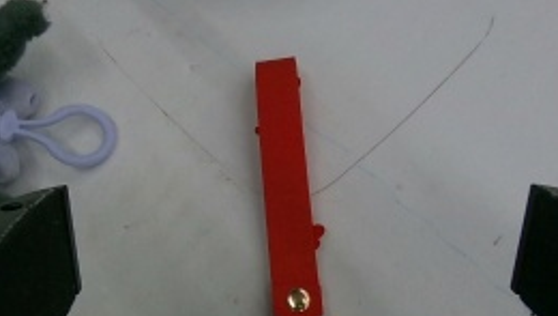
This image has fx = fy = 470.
The camera sees the spot at pixel (x=252, y=29) at a depth of 21.2 cm.
The camera sees the spot at pixel (x=438, y=200) at a depth of 17.3 cm.
The camera sees the spot at pixel (x=269, y=237) at a depth of 15.9 cm.
